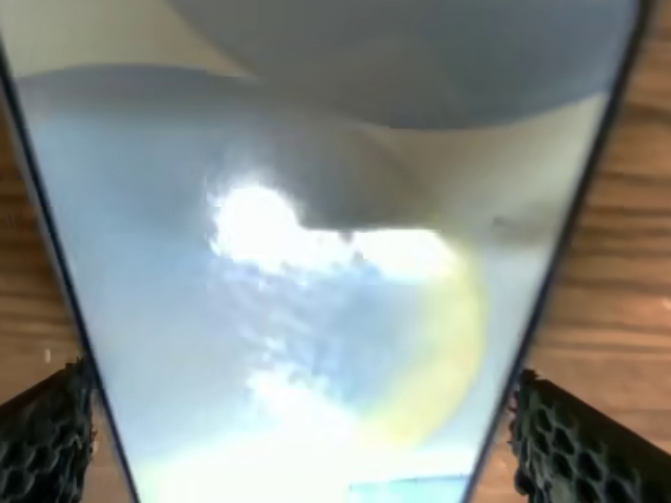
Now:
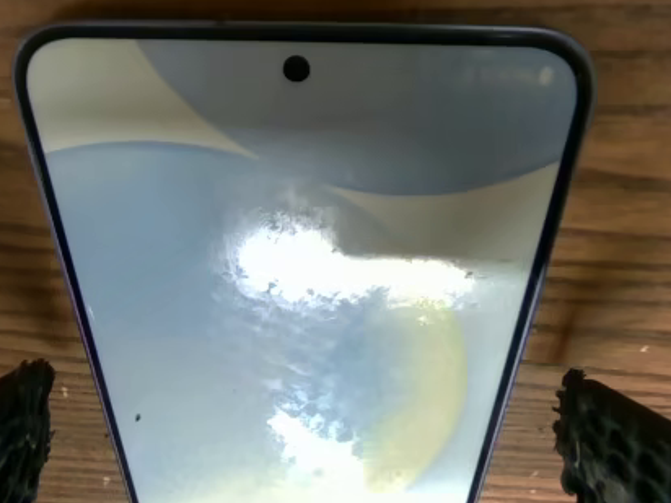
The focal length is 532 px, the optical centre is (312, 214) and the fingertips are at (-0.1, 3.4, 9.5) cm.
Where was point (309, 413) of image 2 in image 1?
[313, 374]
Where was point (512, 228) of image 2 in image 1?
[546, 170]
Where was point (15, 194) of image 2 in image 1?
out of view
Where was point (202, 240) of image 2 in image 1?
[199, 182]
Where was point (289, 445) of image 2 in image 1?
[288, 408]
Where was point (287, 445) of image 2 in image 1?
[286, 408]
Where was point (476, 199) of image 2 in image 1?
[510, 134]
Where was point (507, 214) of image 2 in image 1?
[542, 152]
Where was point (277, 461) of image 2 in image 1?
[274, 424]
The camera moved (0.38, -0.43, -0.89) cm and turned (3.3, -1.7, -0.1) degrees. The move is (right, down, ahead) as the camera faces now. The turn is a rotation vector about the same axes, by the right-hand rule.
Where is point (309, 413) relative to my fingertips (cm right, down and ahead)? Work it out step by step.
In image 1: (313, 374)
Lens distortion: small
Corrected for the turn = (313, 374) rotated by (-3.3, 1.7, 0.1) degrees = (329, 408)
Parallax in x = 329 - 309 = 20 px
Pixels from centre = 329 - 312 = 17 px
Depth = (focal length * move right - pixels from centre * move ahead) / parallax = (532 * 0.38 - 17 * (-0.89)) / 20 = (202.16 - (-15.13)) / 20 = 217.29 / 20 = 10.9 cm
Right of the camera = (x - centre x) * depth / focal length = (309 - 312) * 10.9 / 532 = -0.1 cm
Down from the camera = (y - centre y) * depth / focal length = (413 - 214) * 10.9 / 532 = 4.1 cm
Offset = (right, down, depth) - fingertips = (-0.1, 4.1, 10.9) - (-0.1, 3.4, 9.5) = (0.0, 0.7, 1.4) cm
If I closed now, would that point be between the fingertips? maybe
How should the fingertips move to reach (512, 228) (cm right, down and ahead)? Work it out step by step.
In image 1: (546, 170)
Lens distortion: small
Corrected for the turn = (546, 170) rotated by (-3.3, 1.7, 0.1) degrees = (564, 201)
Parallax in x = 564 - 512 = 52 px
Pixels from centre = 564 - 312 = 252 px
Depth = (focal length * move right - pixels from centre * move ahead) / parallax = (532 * 0.38 - 252 * (-0.89)) / 52 = (202.16 - (-224.28)) / 52 = 426.44 / 52 = 8.2 cm
Right of the camera = (x - centre x) * depth / focal length = (512 - 312) * 8.2 / 532 = 3.1 cm
Down from the camera = (y - centre y) * depth / focal length = (228 - 214) * 8.2 / 532 = 0.2 cm
Offset = (right, down, depth) - fingertips = (3.1, 0.2, 8.2) - (-0.1, 3.4, 9.5) = (3.2, -3.2, -1.3) cm
If I closed now, would that point be between the fingertips? no
